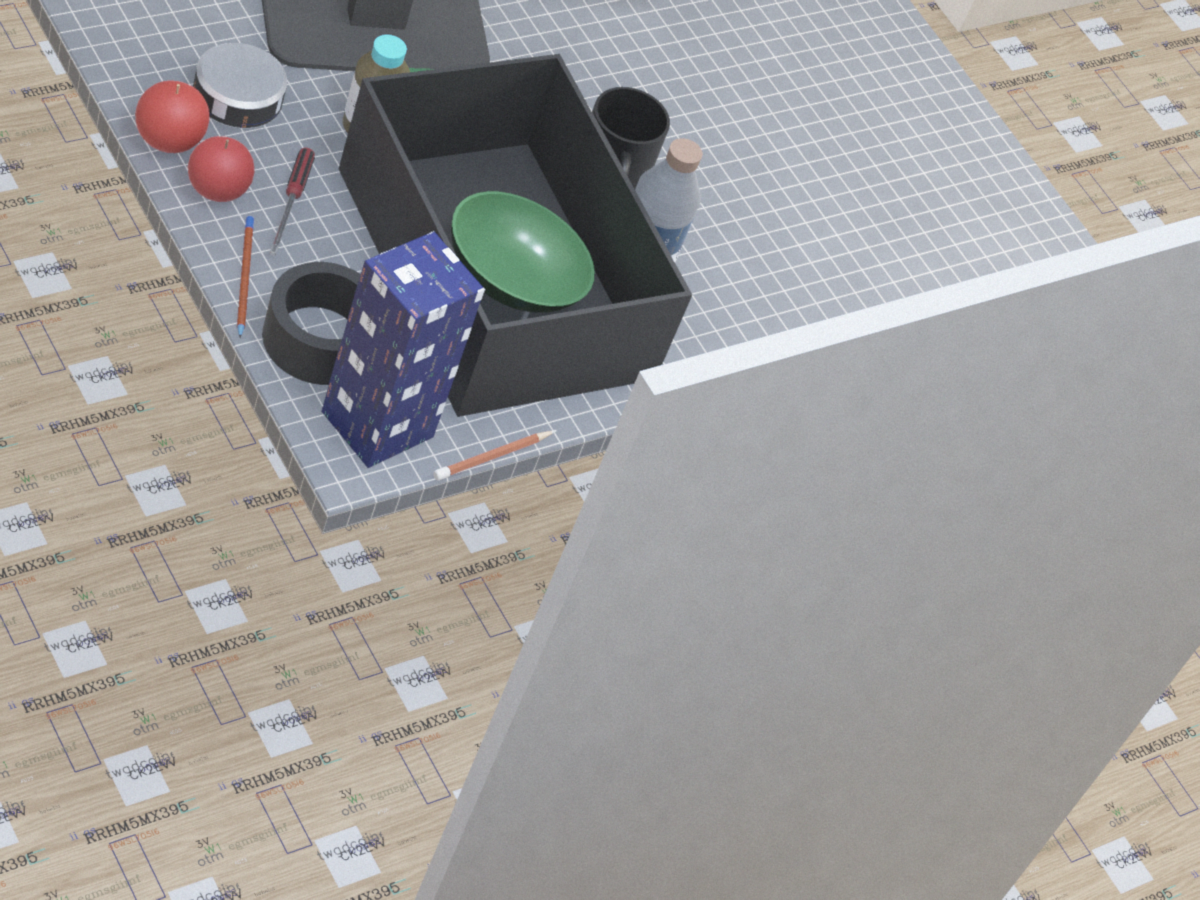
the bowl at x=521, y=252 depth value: 2.47 m
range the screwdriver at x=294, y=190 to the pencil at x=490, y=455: 0.33 m
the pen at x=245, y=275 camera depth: 2.38 m
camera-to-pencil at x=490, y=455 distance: 2.32 m
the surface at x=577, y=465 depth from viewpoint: 3.51 m
